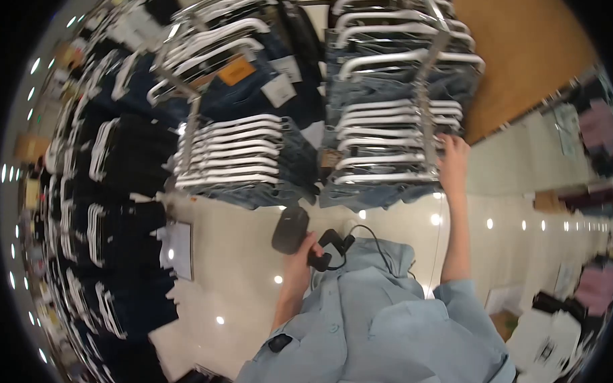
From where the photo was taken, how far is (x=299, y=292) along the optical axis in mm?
389

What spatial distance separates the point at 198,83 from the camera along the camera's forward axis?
45.5 cm

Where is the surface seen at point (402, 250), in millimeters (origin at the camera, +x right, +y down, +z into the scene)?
(255, 156, 495)

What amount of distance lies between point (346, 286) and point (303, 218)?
0.15 m

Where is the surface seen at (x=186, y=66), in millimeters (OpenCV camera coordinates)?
(-306, -319, 390)

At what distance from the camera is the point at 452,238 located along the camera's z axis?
1.219ft

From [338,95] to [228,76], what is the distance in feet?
0.99

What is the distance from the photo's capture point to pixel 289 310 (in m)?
0.39

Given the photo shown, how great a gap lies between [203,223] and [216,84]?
1589 mm

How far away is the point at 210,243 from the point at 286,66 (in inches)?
68.61

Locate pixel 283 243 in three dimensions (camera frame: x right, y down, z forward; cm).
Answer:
(-4.5, 10.2, 40.1)

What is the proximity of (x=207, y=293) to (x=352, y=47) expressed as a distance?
7.270 ft

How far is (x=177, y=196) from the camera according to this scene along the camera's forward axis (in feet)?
6.35

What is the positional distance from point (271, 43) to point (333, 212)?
1.33m

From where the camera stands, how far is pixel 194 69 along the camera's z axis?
45.2cm

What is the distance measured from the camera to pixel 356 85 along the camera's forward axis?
1.342 feet

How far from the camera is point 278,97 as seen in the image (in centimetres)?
60.2

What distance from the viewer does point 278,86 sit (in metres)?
0.56
